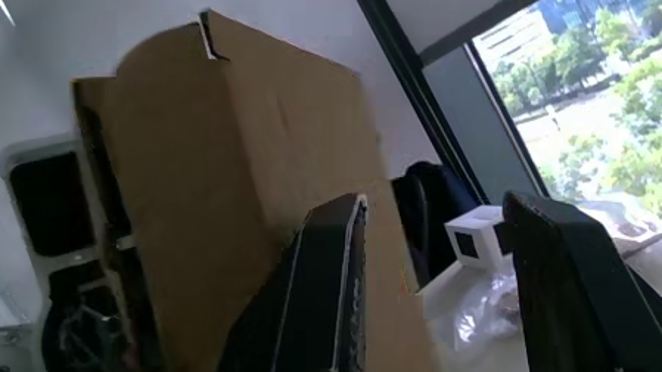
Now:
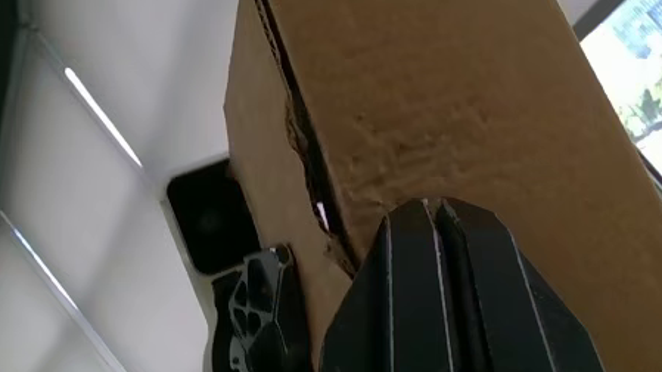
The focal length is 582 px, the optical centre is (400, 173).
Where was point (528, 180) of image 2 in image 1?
hidden
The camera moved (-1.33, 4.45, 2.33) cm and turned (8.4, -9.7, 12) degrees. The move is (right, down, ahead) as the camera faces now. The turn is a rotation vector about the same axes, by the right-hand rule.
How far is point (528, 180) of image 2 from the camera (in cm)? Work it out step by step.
In image 1: hidden, so can't triangulate
Depth ≈ 11.8 cm
